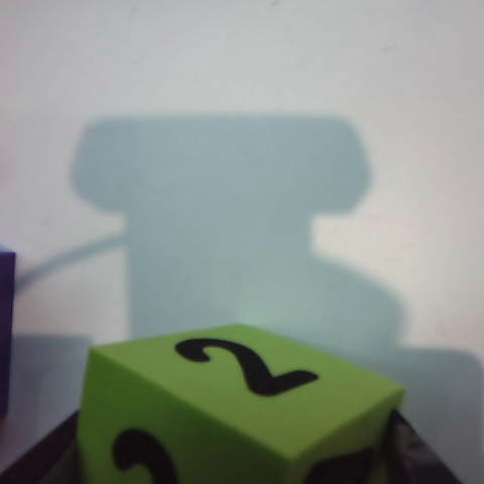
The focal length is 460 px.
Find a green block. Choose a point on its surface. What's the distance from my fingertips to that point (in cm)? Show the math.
Where the fingertips would meet: pixel (238, 426), depth ≈ 9.5 cm
Green block: pixel (237, 403), depth ≈ 7.4 cm
Forward = object depth - fingertip depth = 7.4 - 9.5 = -2.1 cm
Right of the fingertips ≈ 0.2 cm
Down from the fingertips ≈ -1.2 cm
Distance = √(forward² + right² + down²) = √((-2.1)² + 0.2² + (-1.2)²) = 2.4 cm
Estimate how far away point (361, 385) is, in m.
0.098
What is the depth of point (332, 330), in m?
0.125
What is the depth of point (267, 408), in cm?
7.5
